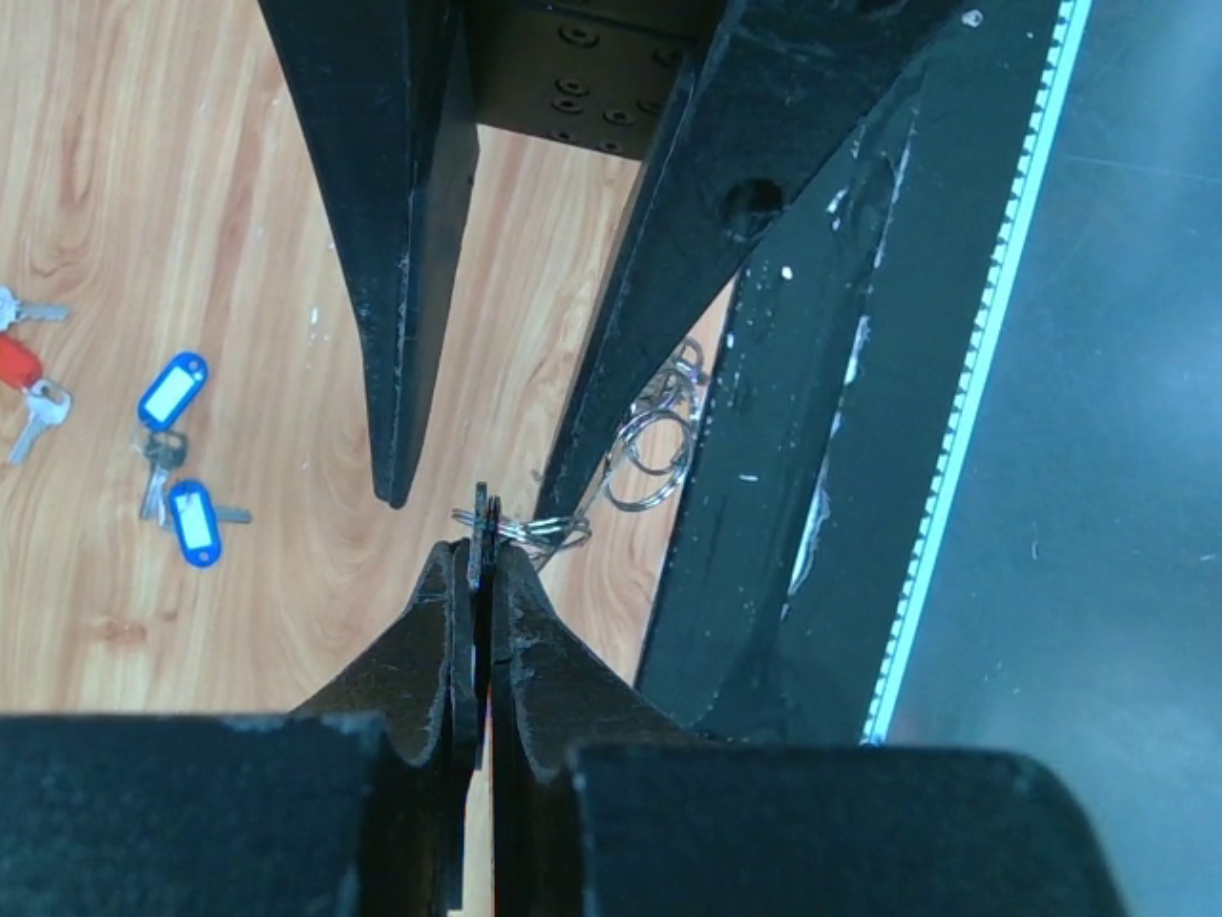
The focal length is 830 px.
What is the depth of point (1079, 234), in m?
0.41
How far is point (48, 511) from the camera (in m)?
0.47
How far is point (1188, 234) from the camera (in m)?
0.40
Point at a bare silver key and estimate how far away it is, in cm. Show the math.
Position in the image: (163, 449)
Edge pixels: (143, 517), (171, 432)
Span in the image = sqrt((171 - 143)^2 + (517 - 432)^2) = 89 px
Actual span ≈ 5.0 cm
Depth = focal length * actual span / span in the image = 830 * 5.0 / 89 = 46.6 cm
